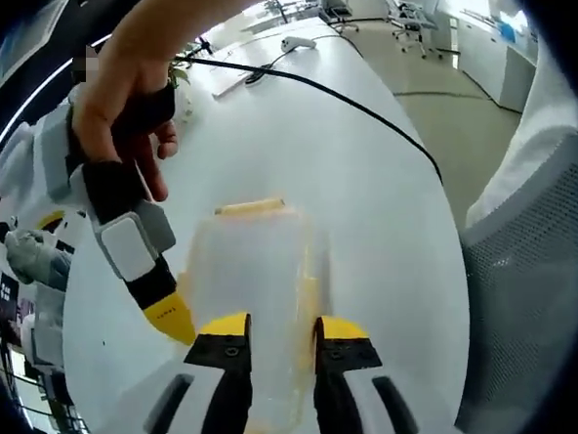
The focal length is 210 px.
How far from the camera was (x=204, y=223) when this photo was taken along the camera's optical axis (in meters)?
0.28

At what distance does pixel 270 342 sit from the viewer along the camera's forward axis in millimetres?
175

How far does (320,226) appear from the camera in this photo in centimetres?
21.9

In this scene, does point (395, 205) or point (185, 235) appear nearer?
point (395, 205)

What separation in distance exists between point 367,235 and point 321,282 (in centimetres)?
6.5

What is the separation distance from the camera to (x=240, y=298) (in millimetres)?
210

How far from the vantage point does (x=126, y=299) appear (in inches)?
11.02

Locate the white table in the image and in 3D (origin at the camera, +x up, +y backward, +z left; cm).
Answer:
(367, 204), at (1.3, -21.2, -8.5)

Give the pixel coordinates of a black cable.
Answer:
[348, 102]

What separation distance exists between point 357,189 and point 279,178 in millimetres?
104

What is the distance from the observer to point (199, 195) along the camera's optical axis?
32.1 centimetres

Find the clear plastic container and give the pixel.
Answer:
(255, 267)

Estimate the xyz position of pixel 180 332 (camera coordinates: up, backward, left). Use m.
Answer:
(-0.075, -0.105, 0.070)

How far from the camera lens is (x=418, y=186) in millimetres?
198

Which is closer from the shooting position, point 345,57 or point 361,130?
point 361,130

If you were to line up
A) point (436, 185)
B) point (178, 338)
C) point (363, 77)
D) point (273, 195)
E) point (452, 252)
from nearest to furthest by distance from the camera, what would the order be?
point (178, 338)
point (452, 252)
point (436, 185)
point (273, 195)
point (363, 77)

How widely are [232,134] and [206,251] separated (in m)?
0.24

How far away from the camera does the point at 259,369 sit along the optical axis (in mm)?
162

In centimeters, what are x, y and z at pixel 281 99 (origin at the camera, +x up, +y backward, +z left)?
(24.4, -37.9, 1.5)

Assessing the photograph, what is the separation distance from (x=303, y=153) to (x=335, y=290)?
0.19 meters
